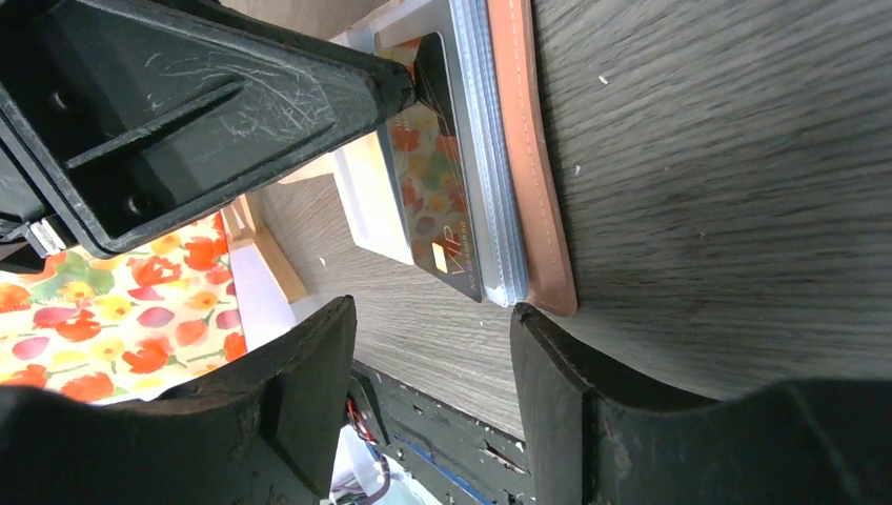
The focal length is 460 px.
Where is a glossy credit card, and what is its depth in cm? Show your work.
Position in the image: (422, 139)
Endpoints: (407, 41), (447, 283)
Span in pixels = sqrt((447 - 407)^2 + (283 - 41)^2) = 245 px
Physical span: about 8.1 cm
Distance from the camera = focal length * physical span / span in pixels = 460 * 8.1 / 245 = 15.2 cm
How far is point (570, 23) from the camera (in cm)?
10.2
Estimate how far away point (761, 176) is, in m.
0.081
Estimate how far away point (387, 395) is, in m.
0.379
